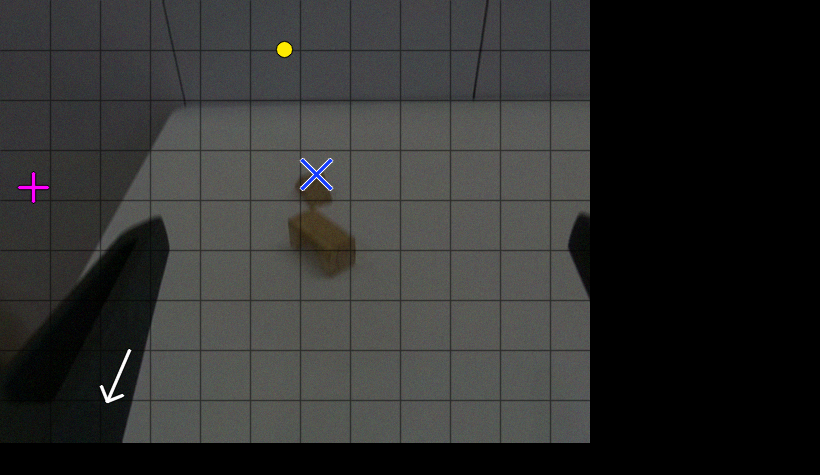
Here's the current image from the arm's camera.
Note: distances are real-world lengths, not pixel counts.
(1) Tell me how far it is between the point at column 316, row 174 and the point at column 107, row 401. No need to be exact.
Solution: 19 inches.
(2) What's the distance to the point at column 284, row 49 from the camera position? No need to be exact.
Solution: 28 inches.
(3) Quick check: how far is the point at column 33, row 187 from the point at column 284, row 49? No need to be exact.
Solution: 19 inches.
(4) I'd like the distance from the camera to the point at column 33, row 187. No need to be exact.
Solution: 35 inches.
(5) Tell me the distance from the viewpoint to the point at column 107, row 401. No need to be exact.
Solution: 3 inches.
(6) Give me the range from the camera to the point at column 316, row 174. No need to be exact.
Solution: 22 inches.
